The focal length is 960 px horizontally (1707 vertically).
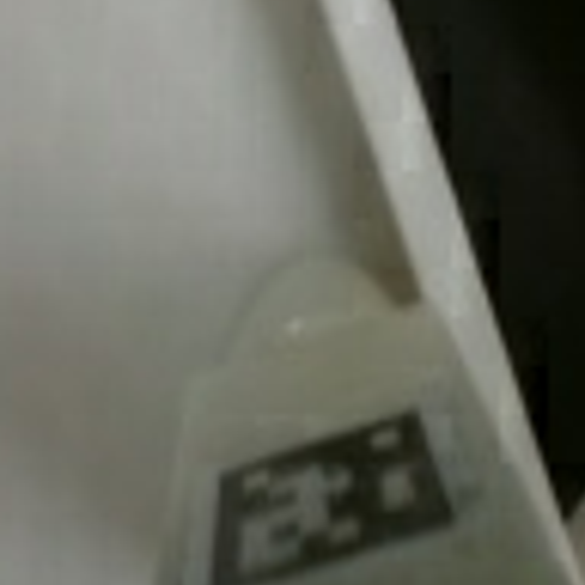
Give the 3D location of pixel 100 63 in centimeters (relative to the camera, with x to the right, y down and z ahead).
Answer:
(-2.5, -1.7, 12.8)

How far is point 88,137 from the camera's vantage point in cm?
12.9

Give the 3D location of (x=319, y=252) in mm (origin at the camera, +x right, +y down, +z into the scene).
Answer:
(4, -3, 128)

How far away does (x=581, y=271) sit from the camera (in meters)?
0.135

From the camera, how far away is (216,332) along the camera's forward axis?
0.427 feet

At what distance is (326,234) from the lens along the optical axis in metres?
0.128

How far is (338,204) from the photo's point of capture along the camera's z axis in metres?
0.128

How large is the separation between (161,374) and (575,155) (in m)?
0.060

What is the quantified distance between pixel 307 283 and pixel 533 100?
0.035 meters

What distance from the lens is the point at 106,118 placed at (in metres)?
0.128

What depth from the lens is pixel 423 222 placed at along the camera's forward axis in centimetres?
11.7

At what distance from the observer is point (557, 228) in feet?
0.443

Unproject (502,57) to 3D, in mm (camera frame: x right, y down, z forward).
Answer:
(29, -18, 133)

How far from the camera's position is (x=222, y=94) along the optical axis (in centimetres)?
12.8

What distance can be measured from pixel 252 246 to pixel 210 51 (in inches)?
0.62
